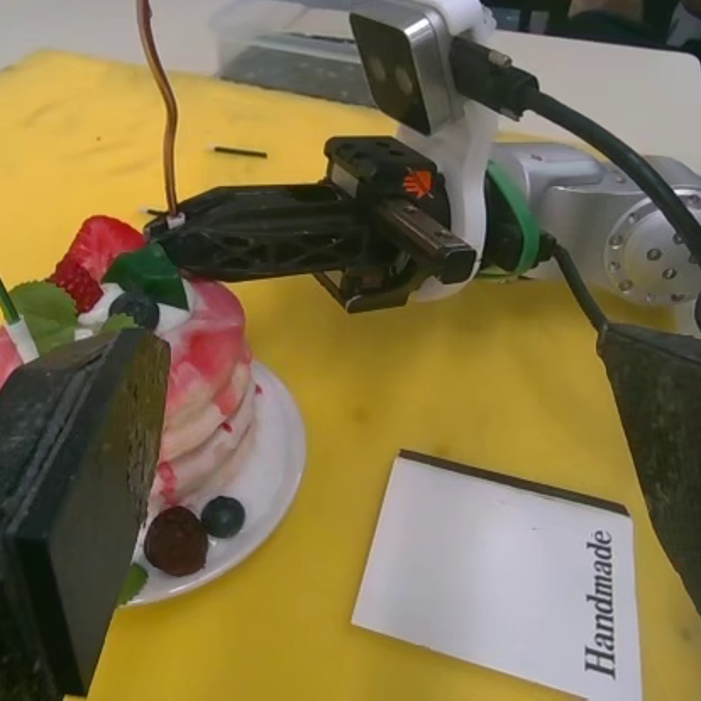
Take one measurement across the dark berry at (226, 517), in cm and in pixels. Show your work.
Physical size ≈ 1.4 cm
Endpoints: (202, 517), (244, 517)
Size in pixels = 244 - 202 = 42 px
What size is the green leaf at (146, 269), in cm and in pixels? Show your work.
Physical size ≈ 2.1 cm
Endpoints: (115, 258), (181, 281)
Size in pixels = √((181 - 115)² + (281 - 258)²) = 70 px
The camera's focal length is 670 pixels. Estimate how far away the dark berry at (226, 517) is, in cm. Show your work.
Depth = focal length · physical size / size in pixels = 670 · 1.4 / 42 = 22.3 cm
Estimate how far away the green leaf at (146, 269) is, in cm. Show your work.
Depth = focal length · physical size / size in pixels = 670 · 2.1 / 70 = 20.1 cm
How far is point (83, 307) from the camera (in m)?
0.191
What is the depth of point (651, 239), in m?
0.270
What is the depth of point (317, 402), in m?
0.274
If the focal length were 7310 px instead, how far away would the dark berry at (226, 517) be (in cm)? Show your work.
Depth = focal length · physical size / size in pixels = 7310 · 1.4 / 42 = 243.7 cm
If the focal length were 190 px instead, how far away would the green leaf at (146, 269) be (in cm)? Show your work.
Depth = focal length · physical size / size in pixels = 190 · 2.1 / 70 = 5.7 cm
